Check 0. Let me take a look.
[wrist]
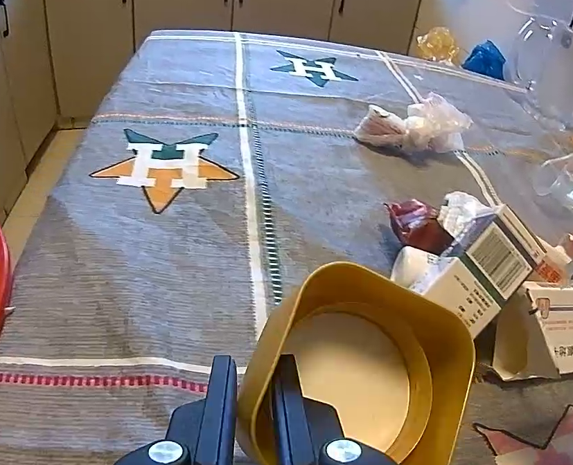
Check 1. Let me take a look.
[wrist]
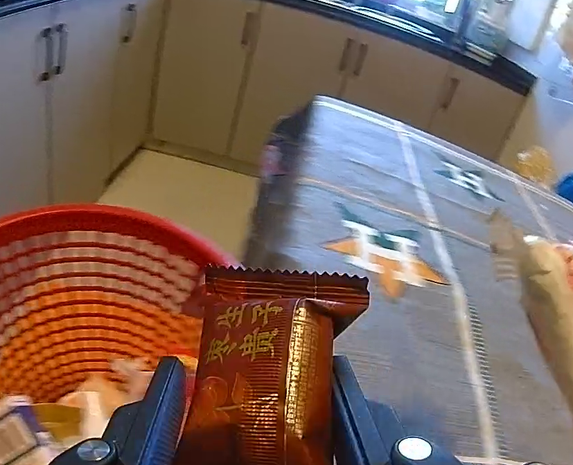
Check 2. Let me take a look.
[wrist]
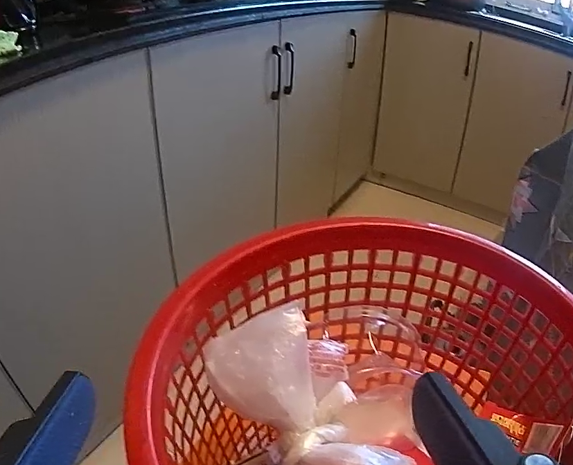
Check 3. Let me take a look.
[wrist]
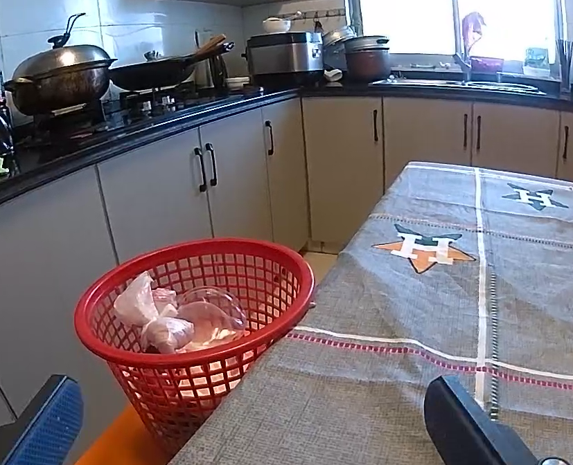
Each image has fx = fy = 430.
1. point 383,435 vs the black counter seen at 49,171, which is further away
The black counter seen at 49,171
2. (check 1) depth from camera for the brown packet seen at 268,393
0.094 m
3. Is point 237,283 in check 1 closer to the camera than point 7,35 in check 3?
Yes
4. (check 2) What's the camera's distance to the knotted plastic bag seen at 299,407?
0.153 m
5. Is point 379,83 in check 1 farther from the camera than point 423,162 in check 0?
Yes
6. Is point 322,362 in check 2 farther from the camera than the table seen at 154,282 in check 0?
No
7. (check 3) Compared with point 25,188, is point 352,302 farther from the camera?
No
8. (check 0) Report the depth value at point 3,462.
0.130 m
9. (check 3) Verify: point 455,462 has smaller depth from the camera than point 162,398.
Yes
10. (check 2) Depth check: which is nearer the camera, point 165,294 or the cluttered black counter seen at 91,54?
The cluttered black counter seen at 91,54
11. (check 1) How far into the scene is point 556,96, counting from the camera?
1.241 m
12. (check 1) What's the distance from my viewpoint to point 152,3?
1.285 m
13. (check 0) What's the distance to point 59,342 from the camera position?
0.178 m
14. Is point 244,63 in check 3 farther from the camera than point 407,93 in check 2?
Yes
